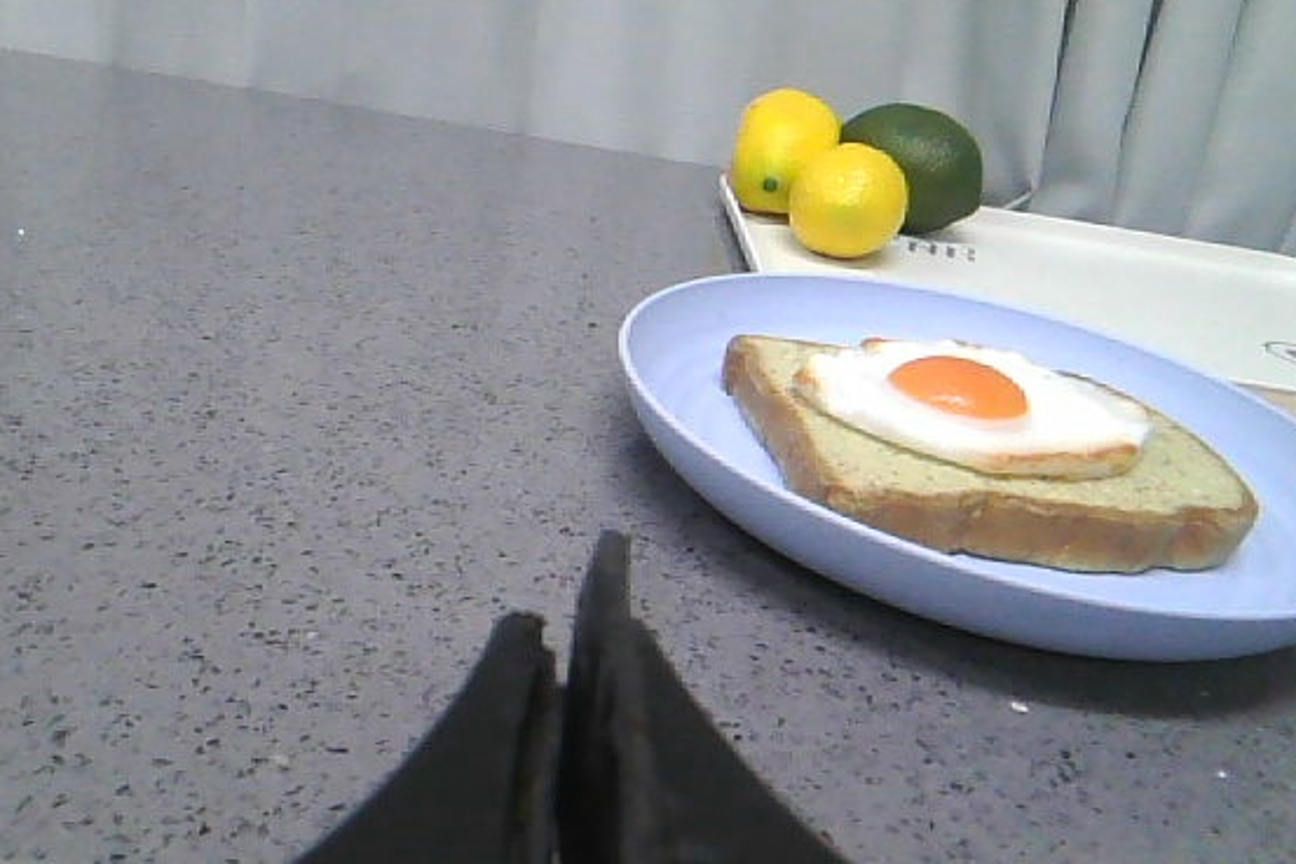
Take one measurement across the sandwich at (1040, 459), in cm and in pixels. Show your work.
True span: about 15.2 cm
Edge pixels: (739, 411), (1253, 494)
Apparent span = sqrt((1253 - 739)^2 + (494 - 411)^2) = 521 px
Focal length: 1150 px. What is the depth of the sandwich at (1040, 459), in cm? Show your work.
Distance = focal length * true span / apparent span = 1150 * 15.2 / 521 = 33.6 cm
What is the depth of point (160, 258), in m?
0.443
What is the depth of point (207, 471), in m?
0.304
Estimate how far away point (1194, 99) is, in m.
0.753
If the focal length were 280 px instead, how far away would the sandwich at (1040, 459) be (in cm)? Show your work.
Distance = focal length * true span / apparent span = 280 * 15.2 / 521 = 8.2 cm
